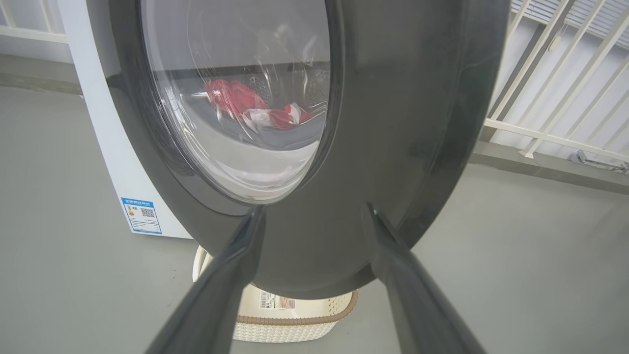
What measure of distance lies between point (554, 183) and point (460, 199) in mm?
763

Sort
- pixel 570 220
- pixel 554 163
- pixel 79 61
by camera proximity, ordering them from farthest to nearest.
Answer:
pixel 554 163 → pixel 570 220 → pixel 79 61

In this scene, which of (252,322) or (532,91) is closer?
(252,322)

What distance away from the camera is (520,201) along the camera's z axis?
1.057 meters

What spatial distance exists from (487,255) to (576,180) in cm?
107.8

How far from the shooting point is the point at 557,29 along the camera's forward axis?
0.995 m

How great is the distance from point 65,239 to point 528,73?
1.861 m

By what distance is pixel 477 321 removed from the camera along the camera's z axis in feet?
1.818

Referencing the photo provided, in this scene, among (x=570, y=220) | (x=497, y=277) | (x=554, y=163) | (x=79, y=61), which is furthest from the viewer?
(x=554, y=163)

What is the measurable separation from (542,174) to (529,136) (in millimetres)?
226

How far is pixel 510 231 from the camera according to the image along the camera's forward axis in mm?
873

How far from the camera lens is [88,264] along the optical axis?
0.503m

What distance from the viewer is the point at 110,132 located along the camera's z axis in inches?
16.12

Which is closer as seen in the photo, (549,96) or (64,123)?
(64,123)

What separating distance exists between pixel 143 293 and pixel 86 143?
606 millimetres

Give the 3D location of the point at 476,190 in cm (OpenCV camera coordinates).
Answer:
(74.5, 8.1, 107.6)

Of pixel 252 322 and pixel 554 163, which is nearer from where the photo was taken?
pixel 252 322

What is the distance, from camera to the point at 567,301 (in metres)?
0.646

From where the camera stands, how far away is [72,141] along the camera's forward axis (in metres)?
0.757

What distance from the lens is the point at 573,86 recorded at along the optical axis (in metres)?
1.126

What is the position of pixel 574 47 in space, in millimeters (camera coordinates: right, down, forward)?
(1207, -579, 1024)

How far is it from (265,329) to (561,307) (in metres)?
0.823

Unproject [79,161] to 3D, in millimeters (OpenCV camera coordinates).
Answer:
(-724, -35, 718)
